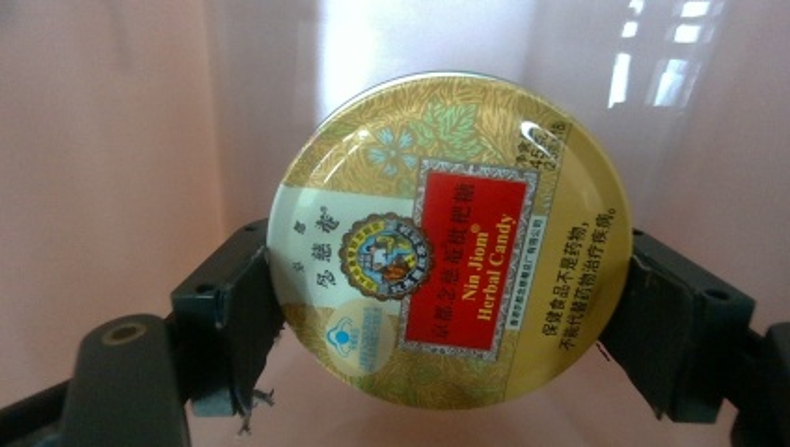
> How wide does the hand have to open to take the round candy tin located at x=451, y=220? Use a full sentence.
The true width of the round candy tin located at x=451, y=220 is 6.9 cm.
> Please report the distance between the lens and the round candy tin located at x=451, y=220. Use a full sentence.
The distance between the lens and the round candy tin located at x=451, y=220 is 7.6 cm.
